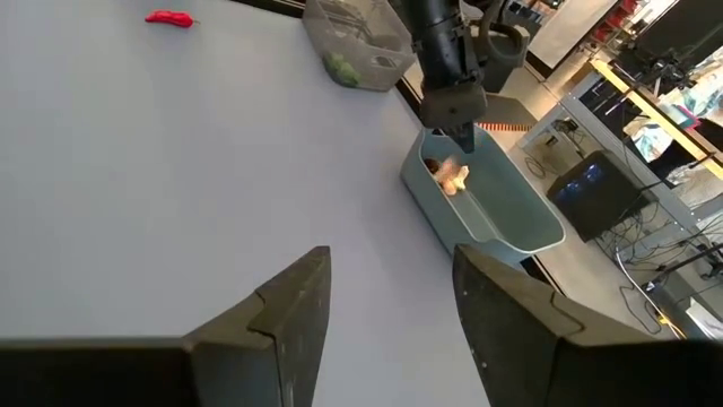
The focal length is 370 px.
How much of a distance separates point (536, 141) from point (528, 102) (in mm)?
1014

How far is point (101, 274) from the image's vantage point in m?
0.255

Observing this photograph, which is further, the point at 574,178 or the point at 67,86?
the point at 574,178

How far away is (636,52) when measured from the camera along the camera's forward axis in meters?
3.203

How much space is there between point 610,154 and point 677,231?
32.90 inches

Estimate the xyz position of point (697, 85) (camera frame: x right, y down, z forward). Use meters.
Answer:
(2.797, -0.975, 2.994)

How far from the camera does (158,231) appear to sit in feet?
0.967

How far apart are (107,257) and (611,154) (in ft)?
12.094

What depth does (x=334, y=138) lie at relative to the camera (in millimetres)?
487

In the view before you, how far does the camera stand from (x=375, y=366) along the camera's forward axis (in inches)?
12.25

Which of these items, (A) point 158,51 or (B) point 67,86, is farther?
(A) point 158,51

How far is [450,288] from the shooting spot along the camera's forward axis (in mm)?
414

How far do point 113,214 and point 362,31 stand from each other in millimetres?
578

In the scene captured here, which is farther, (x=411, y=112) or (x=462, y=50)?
(x=411, y=112)

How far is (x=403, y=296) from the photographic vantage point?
1.228ft

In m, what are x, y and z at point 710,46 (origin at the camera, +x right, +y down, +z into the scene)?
(2.805, -1.250, 2.904)

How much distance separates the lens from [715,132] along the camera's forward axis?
9.376 feet
